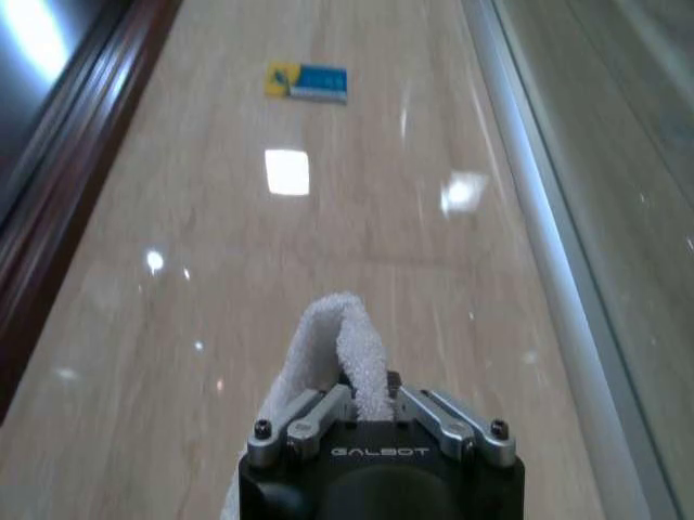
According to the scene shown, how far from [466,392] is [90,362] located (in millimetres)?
353

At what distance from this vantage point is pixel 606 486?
0.307 m

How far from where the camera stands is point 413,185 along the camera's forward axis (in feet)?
1.519

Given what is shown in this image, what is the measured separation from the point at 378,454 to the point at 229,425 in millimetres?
219

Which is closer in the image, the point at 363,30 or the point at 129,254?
the point at 129,254

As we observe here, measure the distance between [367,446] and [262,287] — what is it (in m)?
0.261

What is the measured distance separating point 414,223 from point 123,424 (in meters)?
0.335

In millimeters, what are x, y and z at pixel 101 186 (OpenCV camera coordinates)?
(-287, -67, 404)

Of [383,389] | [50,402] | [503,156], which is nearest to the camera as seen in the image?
[383,389]

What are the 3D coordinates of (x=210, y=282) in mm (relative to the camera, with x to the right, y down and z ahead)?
(-146, 14, 368)

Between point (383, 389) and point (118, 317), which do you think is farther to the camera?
point (118, 317)

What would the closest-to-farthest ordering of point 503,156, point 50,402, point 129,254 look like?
point 50,402 < point 129,254 < point 503,156

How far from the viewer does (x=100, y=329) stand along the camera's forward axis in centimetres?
33.3

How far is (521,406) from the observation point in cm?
34.3

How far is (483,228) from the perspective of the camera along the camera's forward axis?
0.443 m

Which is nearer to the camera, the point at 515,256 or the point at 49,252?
the point at 49,252

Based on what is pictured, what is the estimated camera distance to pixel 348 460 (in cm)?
12.6

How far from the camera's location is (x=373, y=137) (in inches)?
19.60

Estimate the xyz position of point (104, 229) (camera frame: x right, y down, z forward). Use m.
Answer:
(-0.269, -0.029, 0.384)

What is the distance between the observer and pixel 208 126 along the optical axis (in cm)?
47.4

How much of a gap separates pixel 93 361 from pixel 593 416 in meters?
0.465

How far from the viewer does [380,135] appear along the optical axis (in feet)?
1.643

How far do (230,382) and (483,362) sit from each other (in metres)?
0.249
